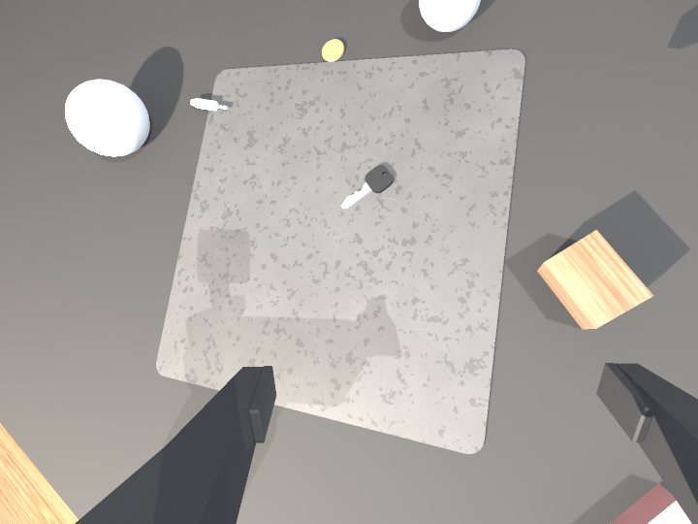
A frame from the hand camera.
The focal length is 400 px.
I need to know: is the key @ (x=370, y=185) nearer the camera than the plug @ (x=206, y=104) is?
yep

In this image, is the block @ (x=593, y=281) over 52 centimetres away from the camera?
nope

In this image, which is closer: the ball @ (x=107, y=117) or the point at (x=683, y=263)?
the point at (x=683, y=263)

Let me check the distance from the ball @ (x=107, y=117) to the coin @ (x=333, y=50).
20.0 centimetres

